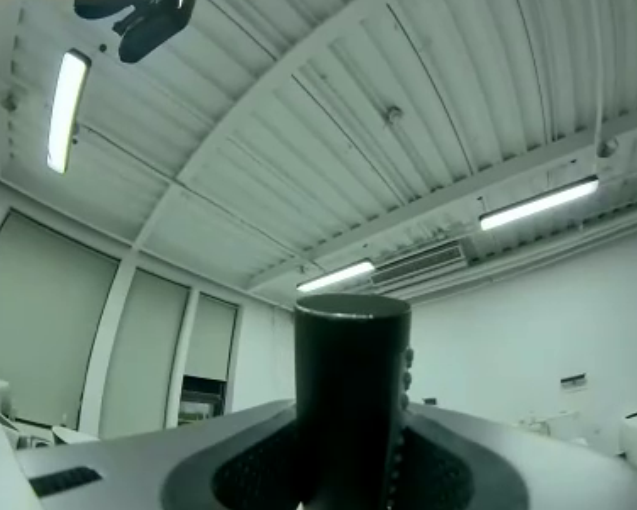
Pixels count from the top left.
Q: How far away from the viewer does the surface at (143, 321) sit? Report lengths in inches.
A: around 115.6 inches
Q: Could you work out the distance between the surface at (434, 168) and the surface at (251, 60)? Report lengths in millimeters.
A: around 1671 millimeters
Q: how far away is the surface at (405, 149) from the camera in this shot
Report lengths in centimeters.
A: around 194.7 centimeters
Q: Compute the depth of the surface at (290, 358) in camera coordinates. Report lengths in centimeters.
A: around 428.3 centimeters
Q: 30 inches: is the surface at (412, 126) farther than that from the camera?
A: yes
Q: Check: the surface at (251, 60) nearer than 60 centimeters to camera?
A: no
